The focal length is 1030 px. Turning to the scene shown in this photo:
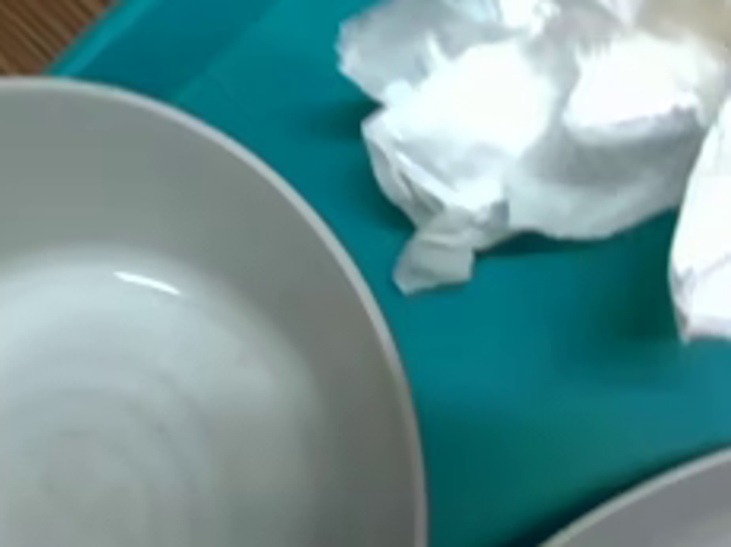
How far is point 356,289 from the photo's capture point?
0.466ft

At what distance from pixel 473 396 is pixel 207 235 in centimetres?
5.1

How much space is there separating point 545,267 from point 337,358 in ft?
0.138

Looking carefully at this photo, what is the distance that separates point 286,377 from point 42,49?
0.089 meters

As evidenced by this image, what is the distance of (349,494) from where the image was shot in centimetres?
15.9

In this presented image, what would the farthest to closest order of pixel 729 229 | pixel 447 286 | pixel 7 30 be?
pixel 7 30
pixel 447 286
pixel 729 229

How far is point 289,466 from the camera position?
16.3 cm

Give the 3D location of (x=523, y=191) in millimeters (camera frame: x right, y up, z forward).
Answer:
(23, 13, 161)

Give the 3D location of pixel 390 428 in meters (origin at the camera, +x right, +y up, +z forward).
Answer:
(0.003, -0.022, 0.149)

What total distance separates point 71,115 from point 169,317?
0.039 m

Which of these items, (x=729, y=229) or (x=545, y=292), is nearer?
(x=729, y=229)

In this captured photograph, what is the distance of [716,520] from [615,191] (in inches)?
1.96

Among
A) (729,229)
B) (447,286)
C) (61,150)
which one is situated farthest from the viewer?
(447,286)

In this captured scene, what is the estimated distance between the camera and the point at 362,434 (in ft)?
0.511

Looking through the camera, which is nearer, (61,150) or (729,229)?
(729,229)

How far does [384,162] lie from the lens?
0.161m

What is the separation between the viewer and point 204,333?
0.169 m

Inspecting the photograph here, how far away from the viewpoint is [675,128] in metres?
0.147

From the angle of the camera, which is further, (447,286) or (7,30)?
(7,30)

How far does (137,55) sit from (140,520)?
0.083 meters

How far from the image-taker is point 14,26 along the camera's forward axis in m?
0.204

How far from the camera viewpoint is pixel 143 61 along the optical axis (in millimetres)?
186

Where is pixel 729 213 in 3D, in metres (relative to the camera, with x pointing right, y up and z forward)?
(0.043, 0.007, 0.133)
